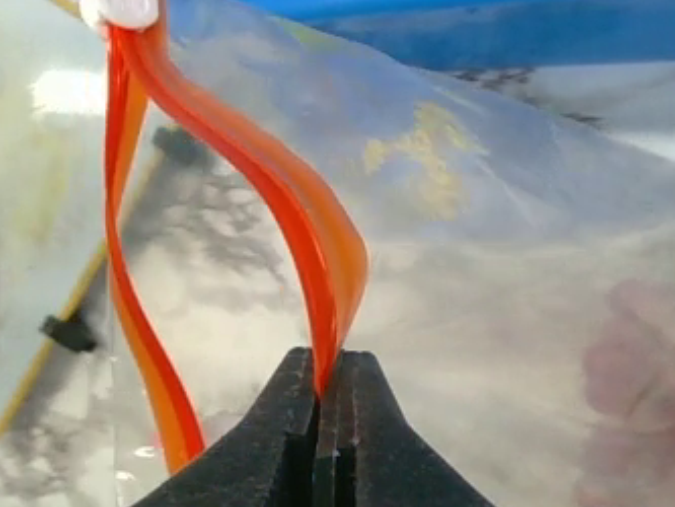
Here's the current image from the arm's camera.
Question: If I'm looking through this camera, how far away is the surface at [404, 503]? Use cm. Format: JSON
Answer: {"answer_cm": 8.2}

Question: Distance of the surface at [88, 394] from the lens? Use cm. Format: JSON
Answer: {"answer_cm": 60.4}

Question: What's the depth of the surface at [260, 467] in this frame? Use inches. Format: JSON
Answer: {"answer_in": 3.7}

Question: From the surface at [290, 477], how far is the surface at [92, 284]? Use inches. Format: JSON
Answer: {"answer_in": 21.9}

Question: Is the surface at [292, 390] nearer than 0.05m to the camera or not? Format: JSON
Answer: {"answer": false}

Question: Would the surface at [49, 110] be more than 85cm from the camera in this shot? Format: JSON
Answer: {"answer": false}

